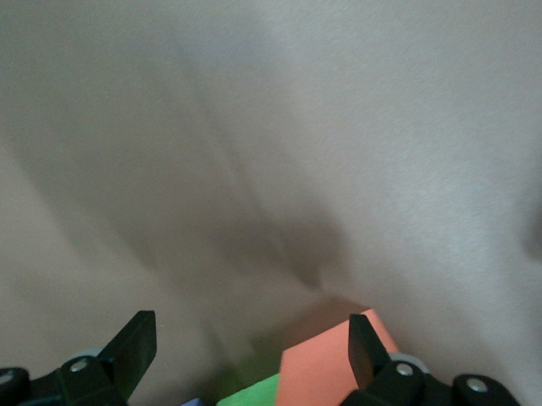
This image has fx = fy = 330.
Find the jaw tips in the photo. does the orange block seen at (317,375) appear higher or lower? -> In the photo, the orange block seen at (317,375) appears lower than the jaw tips.
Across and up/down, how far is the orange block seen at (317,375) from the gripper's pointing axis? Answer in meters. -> Move 0.03 m right and 0.03 m down.
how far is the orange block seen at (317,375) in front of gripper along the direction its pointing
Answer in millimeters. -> 9 mm.
